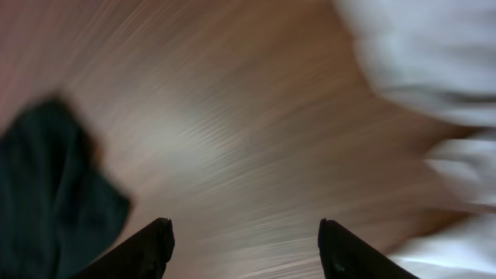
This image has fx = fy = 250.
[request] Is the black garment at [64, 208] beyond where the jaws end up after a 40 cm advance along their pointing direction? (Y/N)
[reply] N
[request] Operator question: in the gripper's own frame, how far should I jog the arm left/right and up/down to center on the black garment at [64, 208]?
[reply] Left 25.0 cm, then down 15.9 cm
